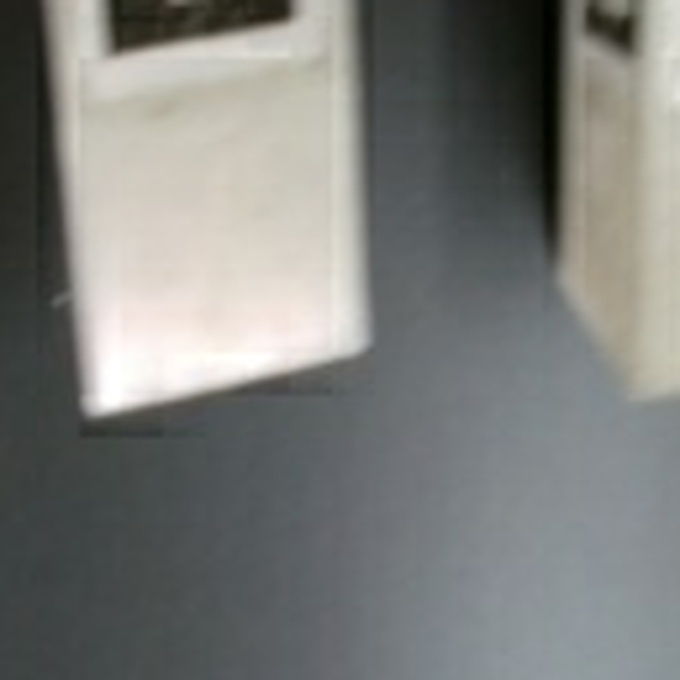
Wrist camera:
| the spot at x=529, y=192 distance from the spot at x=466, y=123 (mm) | 11 |
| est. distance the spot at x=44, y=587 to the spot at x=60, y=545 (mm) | 5 |
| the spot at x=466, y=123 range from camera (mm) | 119 |
